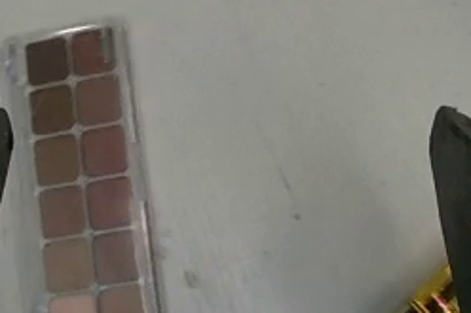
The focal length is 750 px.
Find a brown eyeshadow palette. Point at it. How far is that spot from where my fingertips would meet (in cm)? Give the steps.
Where the fingertips would meet: at (217, 130), depth ≈ 14.9 cm
Brown eyeshadow palette: at (86, 243), depth ≈ 29.6 cm
Ahead = object depth − fingertip depth = 29.6 − 14.9 = 14.7 cm
Right of the fingertips ≈ -5.9 cm
Down from the fingertips ≈ 6.2 cm
Distance = √(ahead² + right² + down²) = √(14.7² + (-5.9)² + 6.2²) = 17.0 cm
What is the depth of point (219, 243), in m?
0.29
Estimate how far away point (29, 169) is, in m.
0.31
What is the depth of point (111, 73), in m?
0.31
